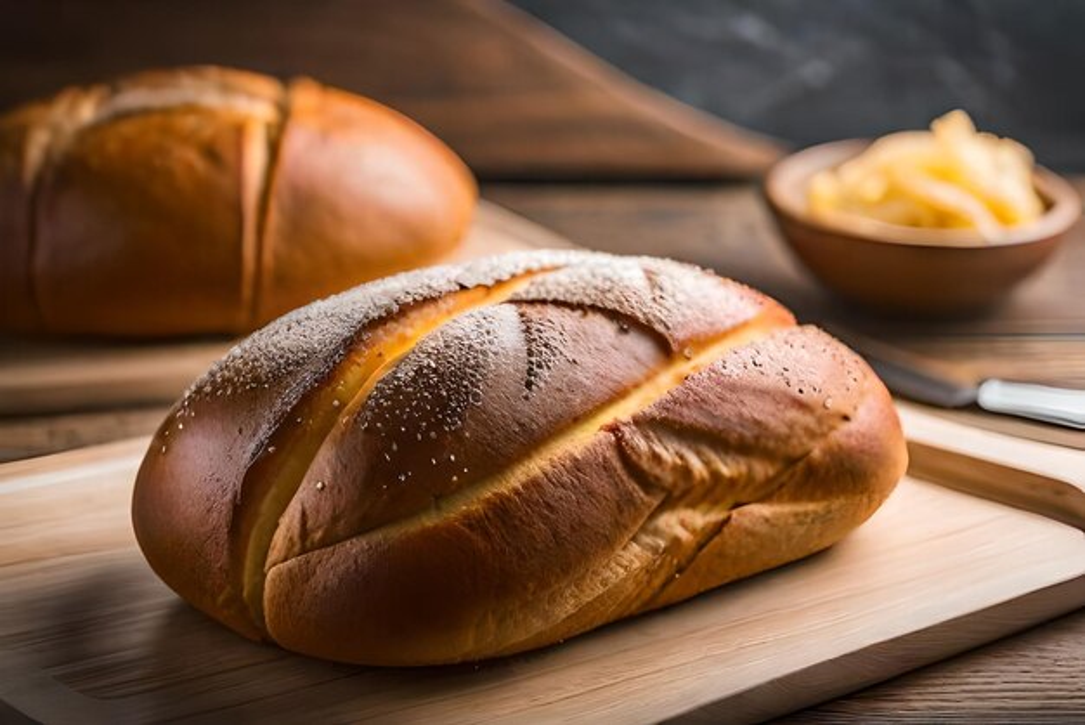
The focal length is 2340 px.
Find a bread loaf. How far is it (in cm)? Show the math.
Position in the image: (508, 460)
Endpoints: (134, 512), (888, 403)
Size in the image = √((888 − 134)² + (512 − 403)²) = 762 px
Actual size ≈ 22.2 cm
Distance from the camera = focal length × actual size / size in the image = 2340 × 22.2 / 762 = 68.2 cm
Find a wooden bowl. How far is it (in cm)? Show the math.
Position in the image: (910, 248)
Endpoints: (779, 224), (1042, 262)
Size in the image = √((1042 − 779)² + (262 − 224)²) = 266 px
Actual size ≈ 10.9 cm
Distance from the camera = focal length × actual size / size in the image = 2340 × 10.9 / 266 = 95.9 cm
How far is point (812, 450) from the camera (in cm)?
71.0
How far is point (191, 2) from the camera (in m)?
1.159
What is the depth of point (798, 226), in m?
0.976
